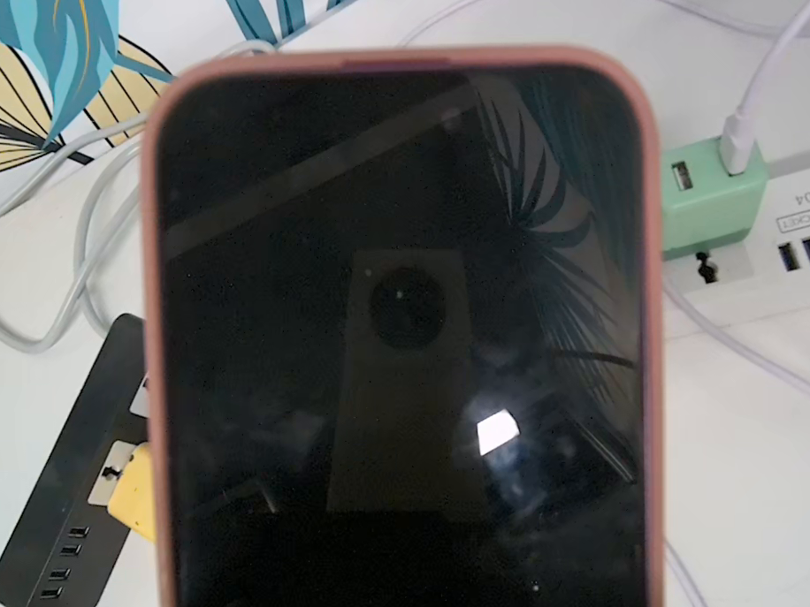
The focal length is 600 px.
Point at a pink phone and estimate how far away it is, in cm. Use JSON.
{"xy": [402, 213], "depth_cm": 8.2}
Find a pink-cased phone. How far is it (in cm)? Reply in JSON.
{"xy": [479, 58], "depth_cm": 8.1}
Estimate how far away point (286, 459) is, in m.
0.083
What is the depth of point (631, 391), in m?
0.083
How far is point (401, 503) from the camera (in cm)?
8.3
